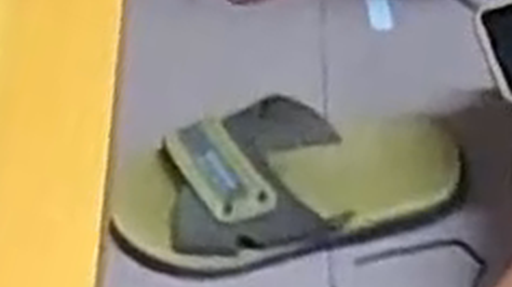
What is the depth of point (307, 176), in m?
0.980
